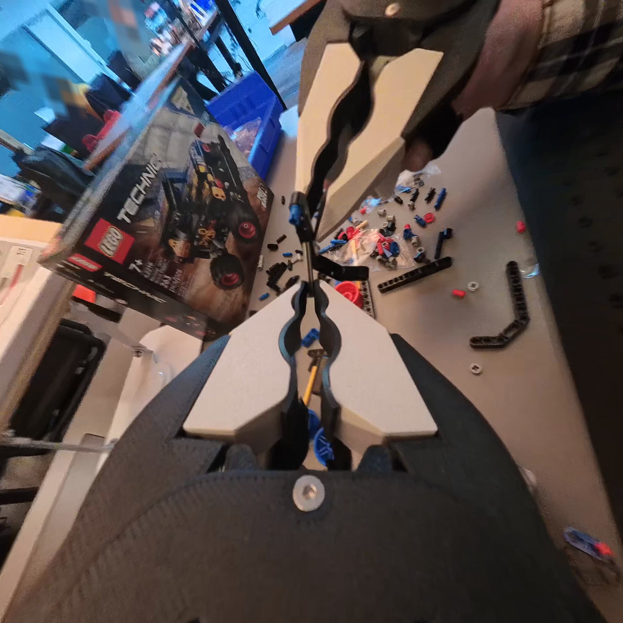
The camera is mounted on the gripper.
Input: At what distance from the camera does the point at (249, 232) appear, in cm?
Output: Around 38.5 cm.
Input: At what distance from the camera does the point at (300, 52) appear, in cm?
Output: Around 279.7 cm.
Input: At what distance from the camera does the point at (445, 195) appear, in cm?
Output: Around 28.1 cm.
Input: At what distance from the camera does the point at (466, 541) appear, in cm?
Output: Around 4.3 cm.
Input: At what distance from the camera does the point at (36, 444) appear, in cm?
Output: Around 25.0 cm.
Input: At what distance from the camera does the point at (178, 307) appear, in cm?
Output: Around 28.7 cm.
